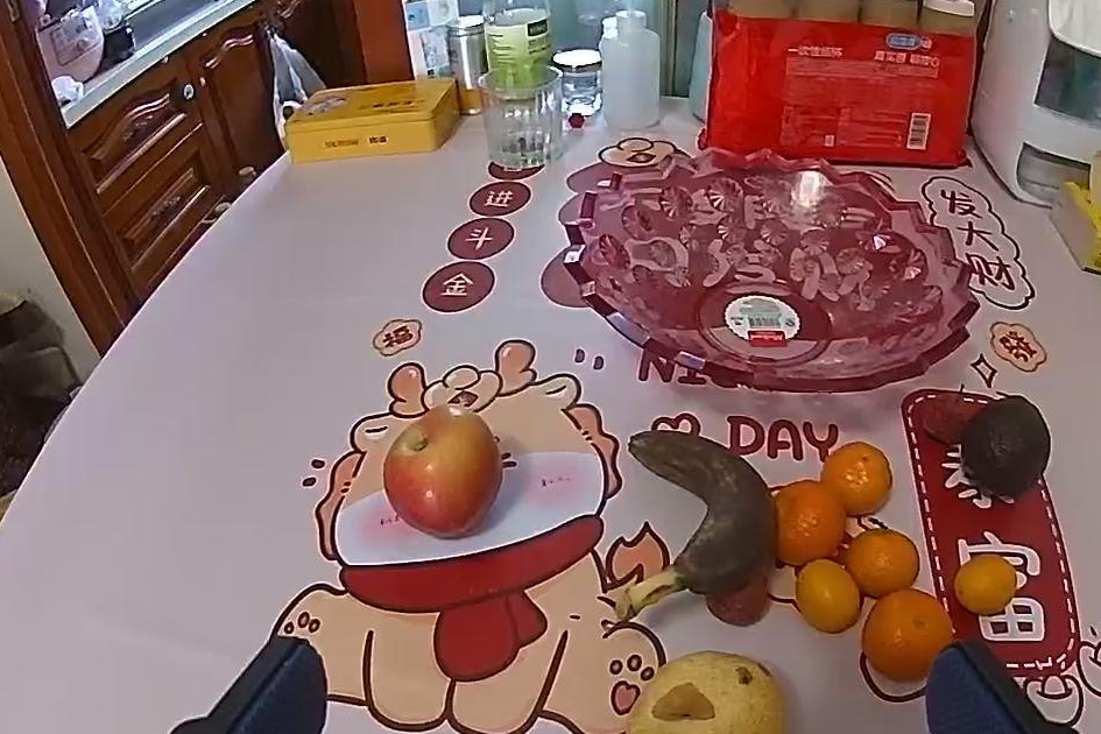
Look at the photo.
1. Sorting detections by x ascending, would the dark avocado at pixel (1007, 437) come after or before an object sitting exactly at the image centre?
After
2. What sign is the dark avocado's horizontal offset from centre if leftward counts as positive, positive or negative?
Negative
